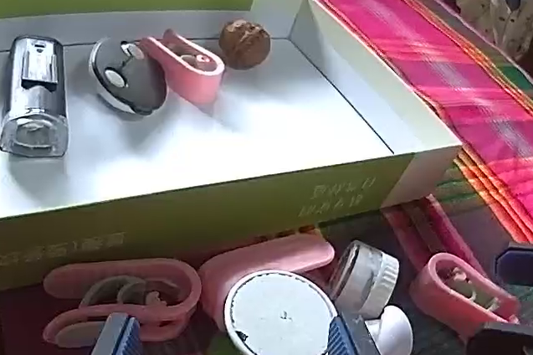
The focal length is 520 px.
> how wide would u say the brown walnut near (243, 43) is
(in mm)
28 mm
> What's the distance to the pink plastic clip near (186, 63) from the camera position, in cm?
24.0 cm
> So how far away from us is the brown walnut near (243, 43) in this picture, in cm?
26.7 cm
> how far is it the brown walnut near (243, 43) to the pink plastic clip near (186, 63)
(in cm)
4.3 cm
